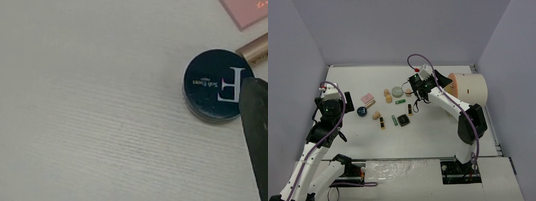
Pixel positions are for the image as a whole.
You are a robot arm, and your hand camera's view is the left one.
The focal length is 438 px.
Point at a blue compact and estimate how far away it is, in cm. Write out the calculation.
Location: (218, 83)
Edge pixels: (202, 120), (227, 50)
Size in pixels = sqrt((227 - 202)^2 + (120 - 50)^2) = 74 px
Real size ≈ 6.6 cm
Depth = focal length * real size / size in pixels = 438 * 6.6 / 74 = 39.1 cm
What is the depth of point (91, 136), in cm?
39.6
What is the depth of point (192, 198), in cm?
37.2
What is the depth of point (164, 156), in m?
0.386
